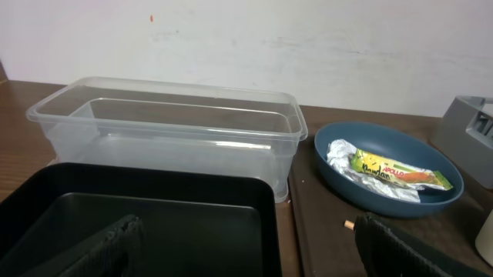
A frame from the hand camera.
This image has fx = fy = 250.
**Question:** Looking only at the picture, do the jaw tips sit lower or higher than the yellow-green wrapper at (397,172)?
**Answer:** lower

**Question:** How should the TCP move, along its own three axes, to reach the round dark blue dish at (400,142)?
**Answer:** 25.8 centimetres right, 11.8 centimetres down and 30.5 centimetres forward

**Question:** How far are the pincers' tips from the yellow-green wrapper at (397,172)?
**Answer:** 34.6 centimetres

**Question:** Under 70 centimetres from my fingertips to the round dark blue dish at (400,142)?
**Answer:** yes

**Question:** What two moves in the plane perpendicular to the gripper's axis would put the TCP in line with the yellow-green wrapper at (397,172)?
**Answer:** 21.7 centimetres right and 13.2 centimetres down

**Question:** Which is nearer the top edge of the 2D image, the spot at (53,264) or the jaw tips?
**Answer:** the jaw tips

